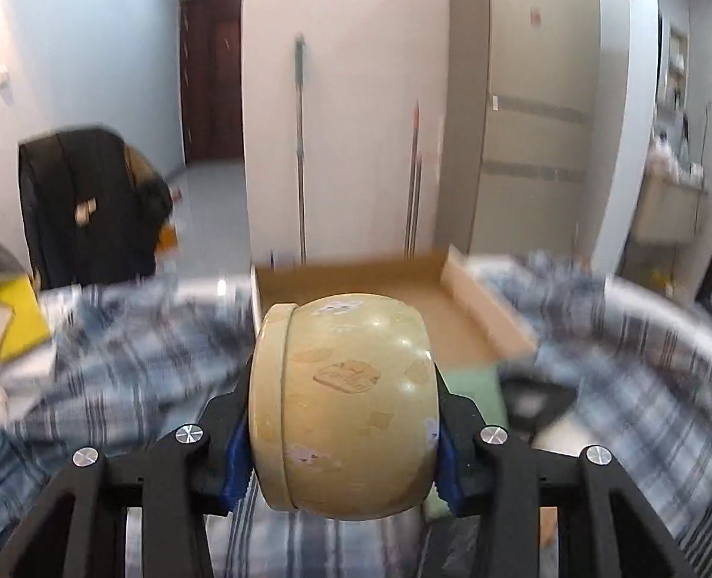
[request] Give the depth of the yellow lidded jar at [341, 406] relative to the camera. Report lengths in cm. Roughly is fine. Say it as you would aloud.
[reply] Eight centimetres.
[request] Give the depth of the cardboard tray at [365, 278] relative to the camera. Report lengths in cm. Roughly is fine. Say it as you would aloud.
[reply] Forty-two centimetres.
[request] Give the depth of the plaid cloth at [151, 344] relative to the camera. Report lengths in cm. Roughly is fine. Say it as you would aloud.
[reply] Thirty-one centimetres.
[request] Give the depth of the surface at [318, 48] relative to the camera. Report lengths in cm. Roughly is fine. Say it as you would aloud.
[reply] One hundred thirty-five centimetres.
